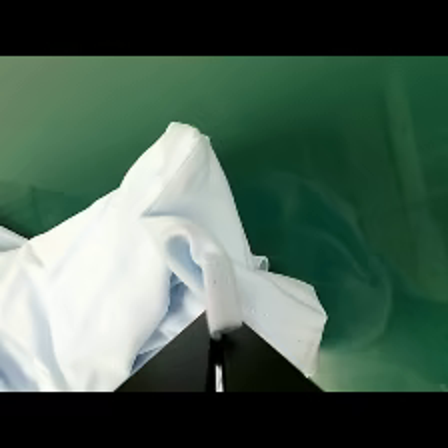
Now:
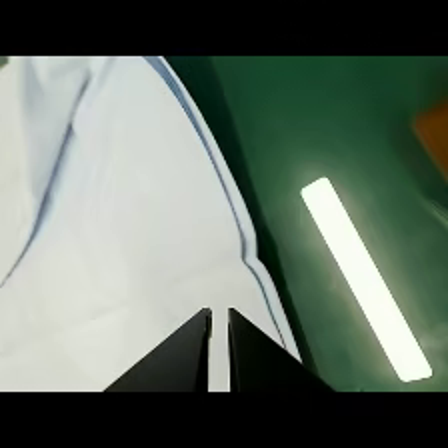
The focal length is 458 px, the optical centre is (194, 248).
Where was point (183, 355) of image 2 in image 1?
on the gripper
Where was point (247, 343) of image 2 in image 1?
on the gripper
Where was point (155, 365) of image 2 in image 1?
on the gripper
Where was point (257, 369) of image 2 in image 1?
on the gripper
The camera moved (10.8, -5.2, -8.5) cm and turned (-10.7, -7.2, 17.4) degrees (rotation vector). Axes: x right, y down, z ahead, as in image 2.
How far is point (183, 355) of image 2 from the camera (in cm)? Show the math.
Match in image 1: it moves with the camera, so can't triangulate
Depth ≈ 15.0 cm
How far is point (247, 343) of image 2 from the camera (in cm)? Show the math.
Match in image 1: it moves with the camera, so can't triangulate
Depth ≈ 15.9 cm
